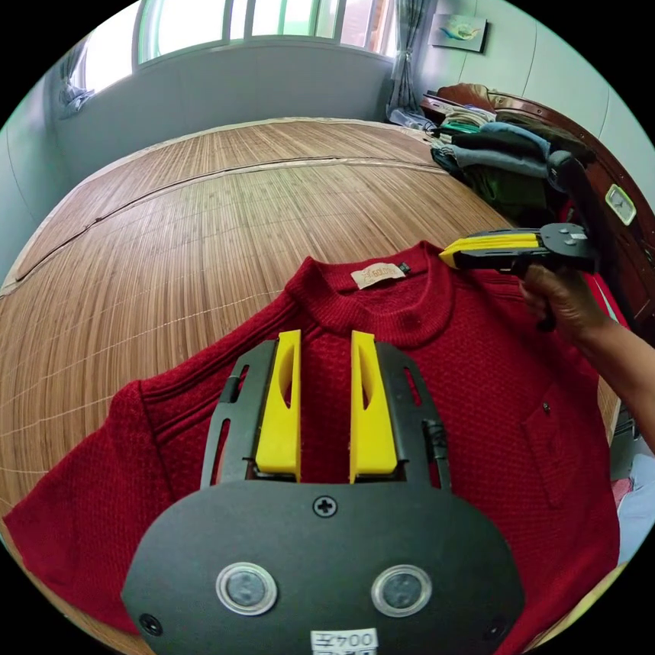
Depth check: which is nearer the camera, the surface at column 189, row 227 or the surface at column 181, row 313?
Answer:
the surface at column 181, row 313
Depth check: which is nearer the camera, the surface at column 370, row 415 or the surface at column 177, row 378?
Answer:
the surface at column 370, row 415
Depth check: which is nearer the camera, the surface at column 409, row 240 or the surface at column 440, row 292?
Answer:
the surface at column 440, row 292
